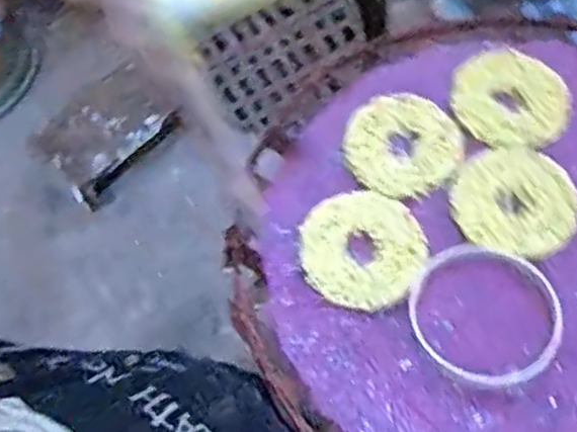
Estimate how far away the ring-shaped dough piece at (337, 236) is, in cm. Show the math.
Edges: (298, 251), (429, 251)
Physical span ≈ 8.4 cm
Span in the image = 429 - 298 = 131 px
Focal length ≈ 760 px
Distance from the camera = focal length * physical span / span in the image = 760 * 8.4 / 131 = 48.7 cm
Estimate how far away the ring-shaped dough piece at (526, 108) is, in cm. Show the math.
Edges: (449, 97), (572, 97)
Physical span ≈ 8.8 cm
Span in the image = 572 - 449 = 123 px
Distance from the camera = focal length * physical span / span in the image = 760 * 8.8 / 123 = 54.4 cm
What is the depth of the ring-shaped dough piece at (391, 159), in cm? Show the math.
Edges: (341, 145), (464, 145)
Physical span ≈ 8.6 cm
Span in the image = 464 - 341 = 123 px
Distance from the camera = focal length * physical span / span in the image = 760 * 8.6 / 123 = 53.1 cm
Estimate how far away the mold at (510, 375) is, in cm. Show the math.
Edges: (408, 316), (563, 316)
Physical span ≈ 9.4 cm
Span in the image = 563 - 408 = 155 px
Distance from the camera = focal length * physical span / span in the image = 760 * 9.4 / 155 = 46.1 cm
